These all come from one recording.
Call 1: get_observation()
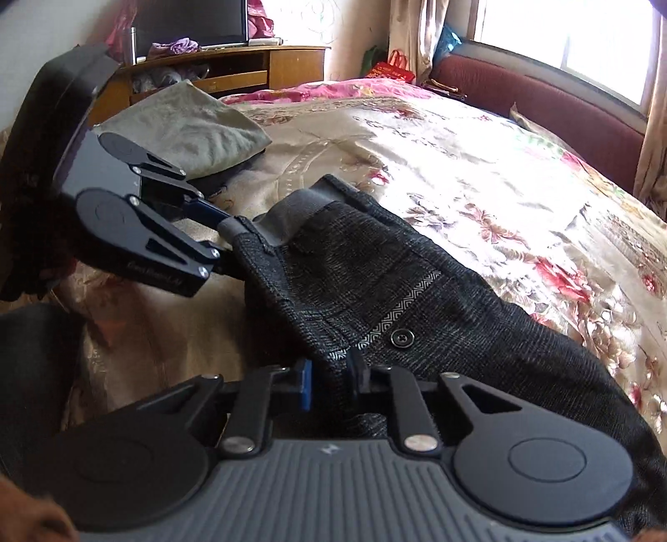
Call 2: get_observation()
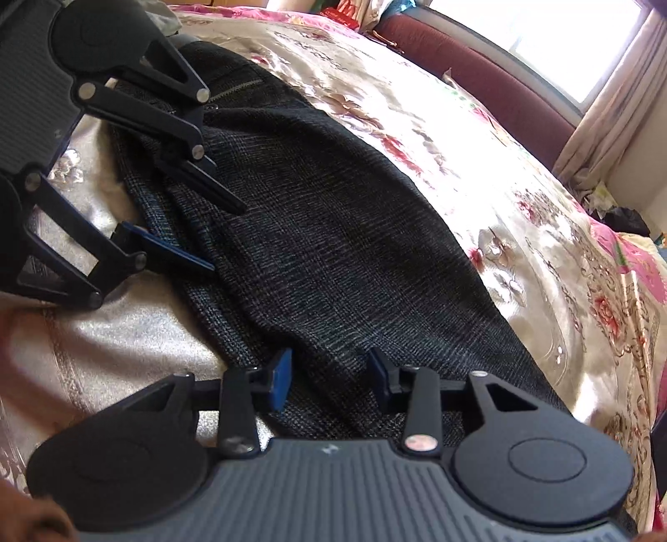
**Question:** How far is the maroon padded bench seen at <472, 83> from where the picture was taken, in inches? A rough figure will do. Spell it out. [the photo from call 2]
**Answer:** Sixty-three inches.

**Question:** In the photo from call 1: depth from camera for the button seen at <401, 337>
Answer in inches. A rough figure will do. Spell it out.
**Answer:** Seven inches.

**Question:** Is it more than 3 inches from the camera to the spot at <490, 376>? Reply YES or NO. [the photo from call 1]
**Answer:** YES.

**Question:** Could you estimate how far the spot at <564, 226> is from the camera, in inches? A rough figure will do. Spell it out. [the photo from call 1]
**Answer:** Fifteen inches.

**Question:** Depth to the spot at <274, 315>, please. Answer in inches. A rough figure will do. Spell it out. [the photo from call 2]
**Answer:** Six inches.

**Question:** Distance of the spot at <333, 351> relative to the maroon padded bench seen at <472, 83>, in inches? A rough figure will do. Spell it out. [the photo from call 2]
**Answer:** Eighty-six inches.

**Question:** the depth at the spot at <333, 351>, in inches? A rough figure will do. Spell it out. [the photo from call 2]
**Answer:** Six inches.

